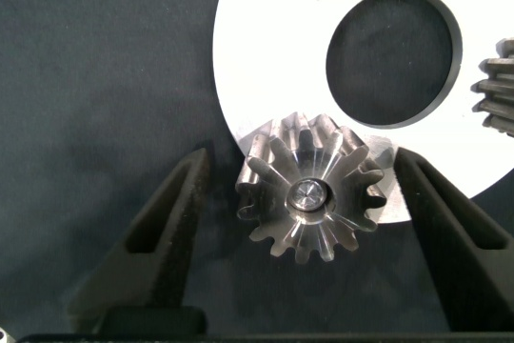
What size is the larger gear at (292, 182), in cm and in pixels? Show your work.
True size ≈ 4.7 cm
Edges: (244, 164), (370, 212)
Apparent size = √((370 − 244)² + (212 − 164)²) = 135 px
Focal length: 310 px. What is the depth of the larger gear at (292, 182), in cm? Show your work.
Distance from the camera = focal length × true size / apparent size = 310 × 4.7 / 135 = 10.8 cm
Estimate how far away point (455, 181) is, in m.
0.131
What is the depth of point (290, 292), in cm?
16.4
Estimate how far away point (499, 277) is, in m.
0.069
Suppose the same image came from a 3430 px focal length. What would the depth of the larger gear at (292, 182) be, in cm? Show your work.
Distance from the camera = focal length × true size / apparent size = 3430 × 4.7 / 135 = 119.4 cm
